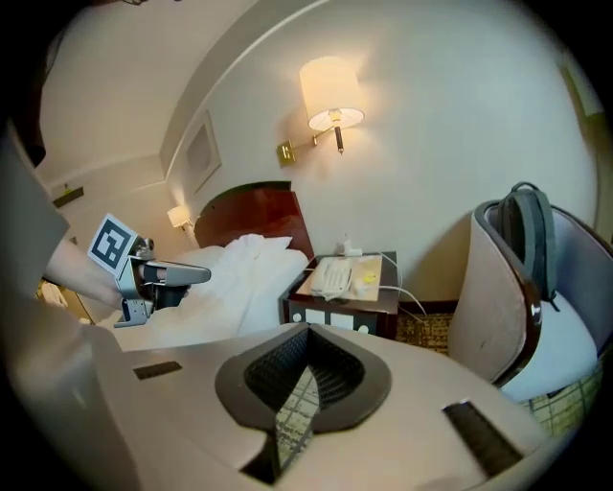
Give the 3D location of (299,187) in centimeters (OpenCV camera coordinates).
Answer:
(-5.0, -38.4, 86.3)

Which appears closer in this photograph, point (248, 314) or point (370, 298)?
point (370, 298)

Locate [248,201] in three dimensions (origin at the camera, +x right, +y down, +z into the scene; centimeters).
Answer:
(-47.3, -37.9, 108.9)

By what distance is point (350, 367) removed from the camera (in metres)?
0.060

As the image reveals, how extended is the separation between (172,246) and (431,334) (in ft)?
11.966

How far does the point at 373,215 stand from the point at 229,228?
51.96 inches

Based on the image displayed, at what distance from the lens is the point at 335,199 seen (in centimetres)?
79.6

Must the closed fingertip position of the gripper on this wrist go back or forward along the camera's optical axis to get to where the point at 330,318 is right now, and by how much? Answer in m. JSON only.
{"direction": "forward", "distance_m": 0.423}

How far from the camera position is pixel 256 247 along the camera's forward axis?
0.842 metres

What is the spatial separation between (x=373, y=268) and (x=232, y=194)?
1242 mm

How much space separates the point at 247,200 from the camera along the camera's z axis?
1090 mm

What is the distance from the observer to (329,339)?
7.8 centimetres

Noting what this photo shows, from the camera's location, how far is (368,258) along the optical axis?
0.749 m

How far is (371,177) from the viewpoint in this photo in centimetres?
65.7

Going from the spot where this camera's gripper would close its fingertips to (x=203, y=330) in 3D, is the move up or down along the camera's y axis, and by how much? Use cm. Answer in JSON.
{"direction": "down", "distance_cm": 24.1}

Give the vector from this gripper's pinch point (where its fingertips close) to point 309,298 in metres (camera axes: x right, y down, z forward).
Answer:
(0.018, 0.160, 0.495)

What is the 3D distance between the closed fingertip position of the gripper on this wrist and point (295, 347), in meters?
0.026

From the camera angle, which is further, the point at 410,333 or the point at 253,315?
the point at 410,333

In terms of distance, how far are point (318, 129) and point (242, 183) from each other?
0.744 m

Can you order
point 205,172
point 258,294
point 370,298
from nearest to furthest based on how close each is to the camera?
point 370,298
point 258,294
point 205,172

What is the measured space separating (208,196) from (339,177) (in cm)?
144.4

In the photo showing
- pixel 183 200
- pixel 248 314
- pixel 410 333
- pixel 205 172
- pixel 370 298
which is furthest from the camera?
pixel 183 200

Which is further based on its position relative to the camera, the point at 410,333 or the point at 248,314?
the point at 410,333

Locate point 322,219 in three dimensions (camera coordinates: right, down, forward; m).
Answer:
(0.093, -0.185, 0.887)

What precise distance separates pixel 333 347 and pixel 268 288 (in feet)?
2.151

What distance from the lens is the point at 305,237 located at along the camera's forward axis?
987 millimetres

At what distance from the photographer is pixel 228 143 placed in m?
0.954
